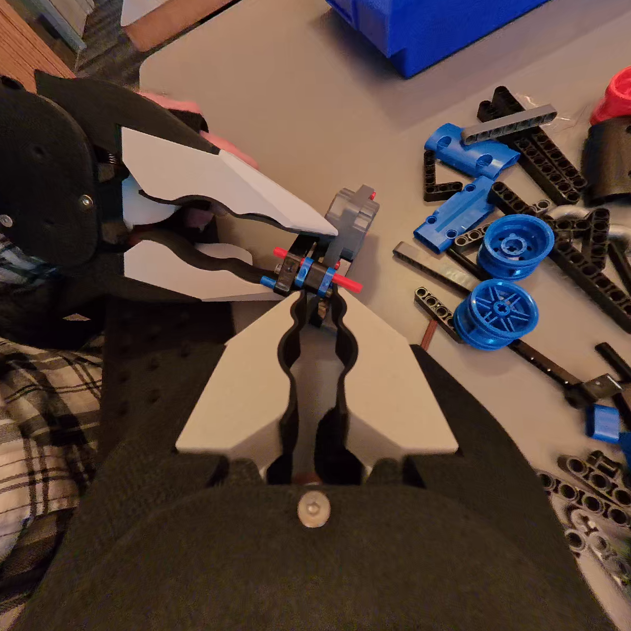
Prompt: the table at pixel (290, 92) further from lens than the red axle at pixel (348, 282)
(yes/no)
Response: yes

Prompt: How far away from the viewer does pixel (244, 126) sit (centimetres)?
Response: 28.5 centimetres

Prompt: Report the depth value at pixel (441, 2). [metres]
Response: 0.198 metres

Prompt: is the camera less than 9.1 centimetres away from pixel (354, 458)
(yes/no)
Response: no

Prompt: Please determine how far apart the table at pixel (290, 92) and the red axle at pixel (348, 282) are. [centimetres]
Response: 25.9 centimetres

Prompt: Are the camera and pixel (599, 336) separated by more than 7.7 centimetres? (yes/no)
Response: yes

